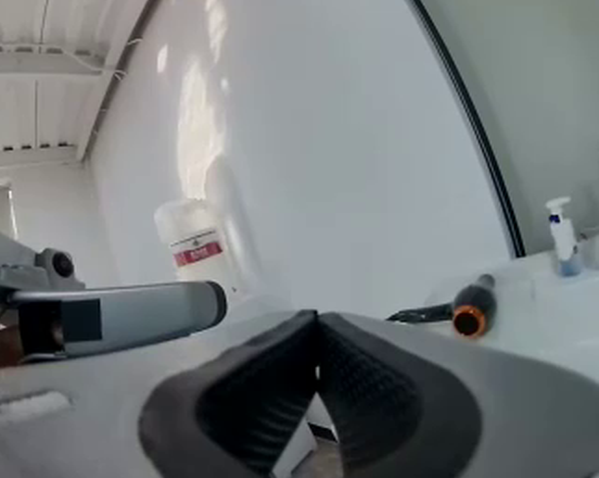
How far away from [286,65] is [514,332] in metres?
1.026

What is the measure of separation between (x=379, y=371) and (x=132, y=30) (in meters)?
2.430

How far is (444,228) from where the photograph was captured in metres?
0.701

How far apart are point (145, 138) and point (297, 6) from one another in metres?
1.549

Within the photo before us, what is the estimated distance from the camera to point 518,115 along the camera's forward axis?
0.601 metres

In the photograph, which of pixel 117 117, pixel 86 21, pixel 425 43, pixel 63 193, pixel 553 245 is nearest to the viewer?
pixel 425 43

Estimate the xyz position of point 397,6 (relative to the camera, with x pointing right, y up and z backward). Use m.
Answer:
(0.276, 0.634, -0.578)

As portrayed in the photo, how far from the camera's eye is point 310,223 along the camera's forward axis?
0.998 meters

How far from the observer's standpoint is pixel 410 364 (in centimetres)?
7.7

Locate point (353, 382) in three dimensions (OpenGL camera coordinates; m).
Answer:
(0.018, -0.050, -0.094)

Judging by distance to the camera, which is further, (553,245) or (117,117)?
(117,117)

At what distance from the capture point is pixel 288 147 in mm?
972

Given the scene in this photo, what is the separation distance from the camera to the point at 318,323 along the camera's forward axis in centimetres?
11.3

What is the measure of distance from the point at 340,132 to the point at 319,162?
12.6 cm

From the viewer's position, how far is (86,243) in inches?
126.31

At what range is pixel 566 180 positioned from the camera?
56.8cm

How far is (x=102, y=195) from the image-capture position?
306.9 centimetres

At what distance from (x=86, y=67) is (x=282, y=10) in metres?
2.080

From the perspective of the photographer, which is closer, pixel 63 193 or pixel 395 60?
pixel 395 60

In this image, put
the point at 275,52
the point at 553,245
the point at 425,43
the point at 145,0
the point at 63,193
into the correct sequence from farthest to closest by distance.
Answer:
the point at 63,193 > the point at 145,0 > the point at 275,52 > the point at 553,245 > the point at 425,43

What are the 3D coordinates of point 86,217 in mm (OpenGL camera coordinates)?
(-2849, 170, -3258)

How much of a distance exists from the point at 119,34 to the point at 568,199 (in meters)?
2.587

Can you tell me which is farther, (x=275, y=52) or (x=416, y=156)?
(x=275, y=52)
